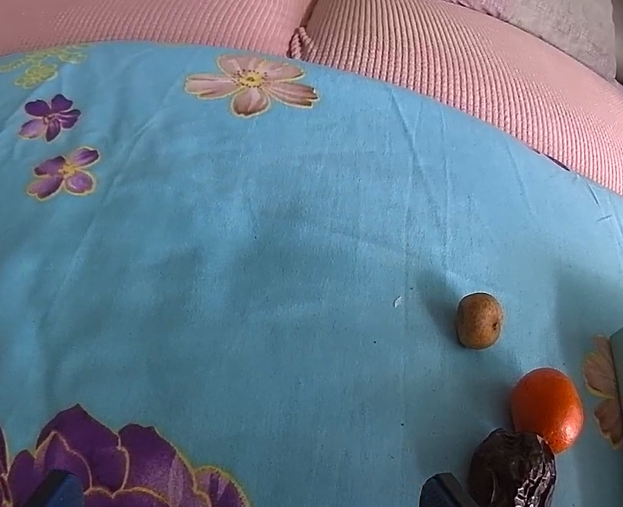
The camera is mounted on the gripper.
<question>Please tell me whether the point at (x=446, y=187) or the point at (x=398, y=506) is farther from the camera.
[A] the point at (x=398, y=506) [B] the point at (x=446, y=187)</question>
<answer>[B] the point at (x=446, y=187)</answer>
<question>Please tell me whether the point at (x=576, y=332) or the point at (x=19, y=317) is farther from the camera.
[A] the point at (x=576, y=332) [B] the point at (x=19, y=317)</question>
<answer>[A] the point at (x=576, y=332)</answer>
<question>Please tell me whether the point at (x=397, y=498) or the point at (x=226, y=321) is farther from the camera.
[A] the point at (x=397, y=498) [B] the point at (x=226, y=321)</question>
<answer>[B] the point at (x=226, y=321)</answer>
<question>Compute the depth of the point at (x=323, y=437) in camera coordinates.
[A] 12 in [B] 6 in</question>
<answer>[B] 6 in</answer>
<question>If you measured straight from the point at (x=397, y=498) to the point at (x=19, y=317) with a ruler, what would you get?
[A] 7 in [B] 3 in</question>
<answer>[A] 7 in</answer>
